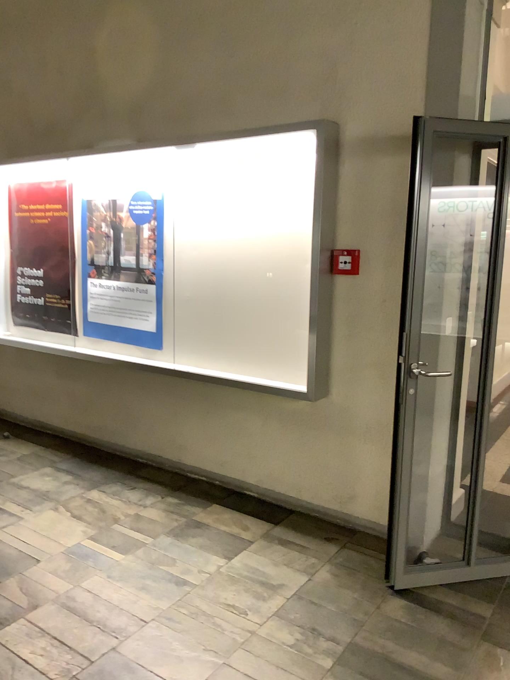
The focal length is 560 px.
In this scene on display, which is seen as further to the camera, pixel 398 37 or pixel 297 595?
pixel 398 37

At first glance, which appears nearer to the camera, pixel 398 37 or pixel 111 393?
pixel 398 37

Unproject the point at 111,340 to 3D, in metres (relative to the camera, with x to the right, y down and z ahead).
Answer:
(-1.04, 0.05, 4.13)

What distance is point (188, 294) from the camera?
3.68 meters

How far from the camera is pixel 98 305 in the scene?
417 cm

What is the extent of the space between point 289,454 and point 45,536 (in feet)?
4.74

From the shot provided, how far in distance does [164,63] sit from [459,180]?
6.88ft

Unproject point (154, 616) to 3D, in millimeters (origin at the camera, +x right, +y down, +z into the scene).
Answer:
(-429, 1218, 2420)

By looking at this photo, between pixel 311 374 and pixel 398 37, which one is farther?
pixel 311 374

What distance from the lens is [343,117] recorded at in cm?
298

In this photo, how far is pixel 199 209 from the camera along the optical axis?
3.55 meters

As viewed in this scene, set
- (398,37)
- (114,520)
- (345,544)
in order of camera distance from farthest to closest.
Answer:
(114,520) → (345,544) → (398,37)

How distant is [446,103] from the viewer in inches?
105

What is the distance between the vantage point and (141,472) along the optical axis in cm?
396

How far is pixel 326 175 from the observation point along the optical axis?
302cm

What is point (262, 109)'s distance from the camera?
3.26 metres

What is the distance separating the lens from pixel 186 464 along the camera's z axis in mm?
3883

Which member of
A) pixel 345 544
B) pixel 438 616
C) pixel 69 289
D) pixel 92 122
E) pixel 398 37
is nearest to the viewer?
pixel 438 616

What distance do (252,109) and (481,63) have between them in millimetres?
1272

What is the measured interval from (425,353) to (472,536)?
0.92 m

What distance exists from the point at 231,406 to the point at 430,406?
128 centimetres

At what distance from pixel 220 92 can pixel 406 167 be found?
1315mm

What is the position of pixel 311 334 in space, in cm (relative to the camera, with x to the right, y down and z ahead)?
(32, 1, 316)
